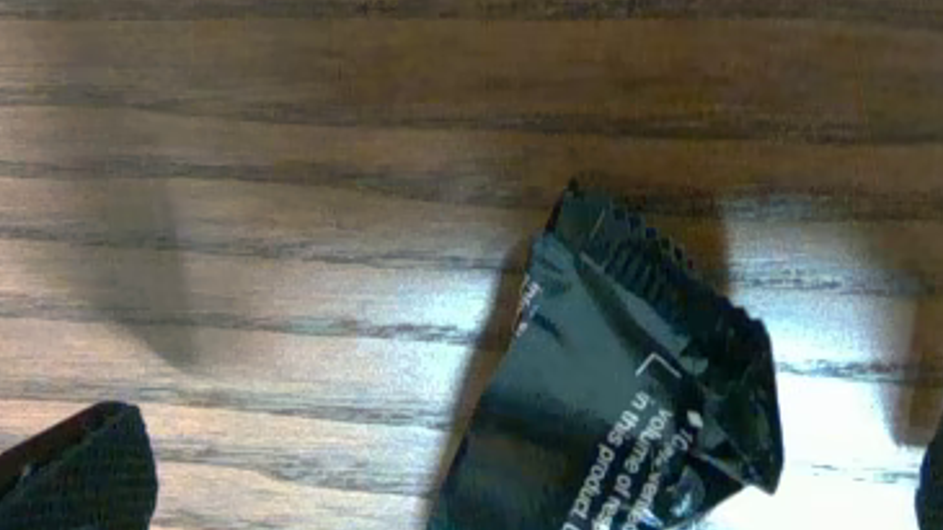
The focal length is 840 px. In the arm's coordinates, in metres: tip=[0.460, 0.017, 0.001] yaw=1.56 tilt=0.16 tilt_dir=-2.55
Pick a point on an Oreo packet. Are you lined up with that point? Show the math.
Oreo packet: pixel (621, 430)
Where the gripper would land: (519, 454)
Offset right in the image ~ 0.011 m
Offset up in the image ~ 0.012 m
Image right, in the arm's axes = (cos(yaw), sin(yaw)) = (cos(1.56), sin(1.56)) = (0.011, 1.000)
Image up, in the arm's axes = (-sin(yaw), cos(yaw)) = (-1.000, 0.011)
Move = offset right * image right + offset up * image up = 0.011 * (0.011, 1.000) + 0.012 * (-1.000, 0.011) = (-0.012, 0.011) m
Target = tip + move = (0.460, 0.017) + (-0.012, 0.011) = (0.448, 0.028) m
Length of the move = sqrt((-0.012)**2 + 0.011**2) = 0.016 m
Lined up (within 0.02 m)? 0.016 < 0.02, so yes
